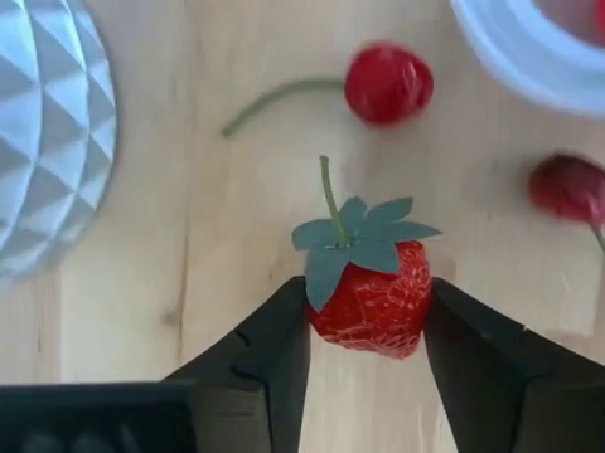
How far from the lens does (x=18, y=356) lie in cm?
15.7

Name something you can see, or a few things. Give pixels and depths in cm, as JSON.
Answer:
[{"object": "strawberry", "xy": [371, 296], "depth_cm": 9.0}]

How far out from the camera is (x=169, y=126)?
5.41 inches

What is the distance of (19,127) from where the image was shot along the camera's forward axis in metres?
0.100

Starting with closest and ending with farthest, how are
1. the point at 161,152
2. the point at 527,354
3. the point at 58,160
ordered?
the point at 527,354, the point at 58,160, the point at 161,152

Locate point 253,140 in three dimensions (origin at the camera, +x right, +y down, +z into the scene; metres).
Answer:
(-0.015, -0.027, 0.133)

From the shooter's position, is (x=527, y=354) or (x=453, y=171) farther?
(x=453, y=171)

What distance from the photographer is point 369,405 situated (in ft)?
0.443

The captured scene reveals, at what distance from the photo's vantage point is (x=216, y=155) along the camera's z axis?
0.444ft

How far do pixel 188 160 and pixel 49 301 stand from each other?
2.85 inches

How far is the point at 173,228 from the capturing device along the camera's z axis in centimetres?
14.1

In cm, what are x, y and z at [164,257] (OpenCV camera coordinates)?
(-4.6, 1.0, 14.3)

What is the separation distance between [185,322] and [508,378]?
0.109m

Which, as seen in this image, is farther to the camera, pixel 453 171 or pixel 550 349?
pixel 453 171

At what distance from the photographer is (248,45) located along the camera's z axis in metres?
0.130

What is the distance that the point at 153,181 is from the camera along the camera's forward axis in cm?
14.0

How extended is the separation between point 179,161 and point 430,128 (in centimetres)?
8.1
